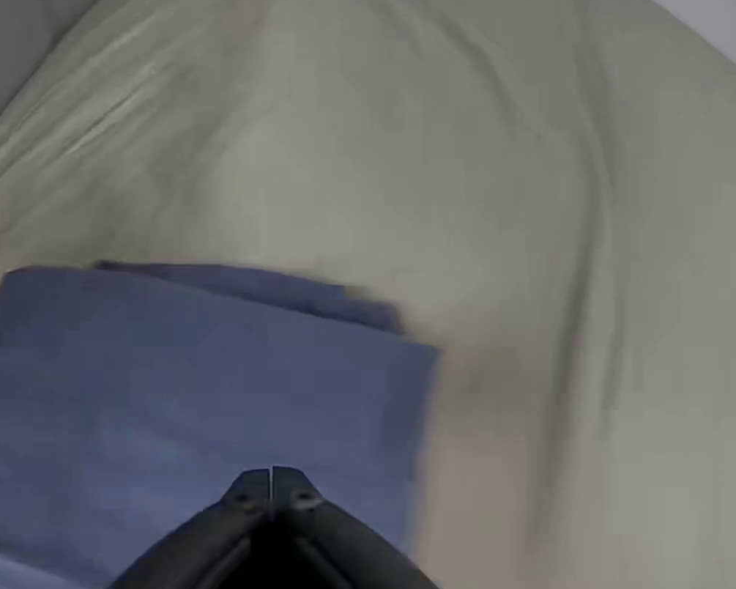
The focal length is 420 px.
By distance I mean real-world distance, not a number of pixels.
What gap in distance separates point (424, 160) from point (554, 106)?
0.705 ft

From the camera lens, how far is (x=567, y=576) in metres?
0.22

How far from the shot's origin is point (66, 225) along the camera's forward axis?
0.24m

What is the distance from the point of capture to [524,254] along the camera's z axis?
0.31 m

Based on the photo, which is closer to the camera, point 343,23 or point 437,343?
point 437,343

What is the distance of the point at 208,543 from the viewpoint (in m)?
0.07

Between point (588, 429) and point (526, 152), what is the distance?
0.24 metres

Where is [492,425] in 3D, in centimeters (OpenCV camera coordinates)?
(8.1, 8.1, 25.2)

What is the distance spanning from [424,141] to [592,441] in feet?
0.87

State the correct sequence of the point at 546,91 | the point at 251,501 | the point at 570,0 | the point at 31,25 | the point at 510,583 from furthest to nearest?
the point at 570,0 → the point at 546,91 → the point at 31,25 → the point at 510,583 → the point at 251,501

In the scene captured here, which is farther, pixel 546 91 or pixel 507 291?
pixel 546 91

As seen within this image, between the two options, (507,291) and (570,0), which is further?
(570,0)

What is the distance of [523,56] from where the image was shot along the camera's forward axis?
45.6 centimetres

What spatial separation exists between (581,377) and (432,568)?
0.17m

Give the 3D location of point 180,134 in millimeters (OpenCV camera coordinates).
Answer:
(-142, -129, 289)

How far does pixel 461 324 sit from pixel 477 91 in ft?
0.85

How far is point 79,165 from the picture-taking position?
26.0 centimetres

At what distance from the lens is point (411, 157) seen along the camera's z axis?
32.6 cm

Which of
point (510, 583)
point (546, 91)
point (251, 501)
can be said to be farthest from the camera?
point (546, 91)

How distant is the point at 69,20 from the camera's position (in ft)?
1.10

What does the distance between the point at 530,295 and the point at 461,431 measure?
115 millimetres

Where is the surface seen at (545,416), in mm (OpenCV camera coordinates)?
(123, 80, 264)

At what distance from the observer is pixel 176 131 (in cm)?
29.0
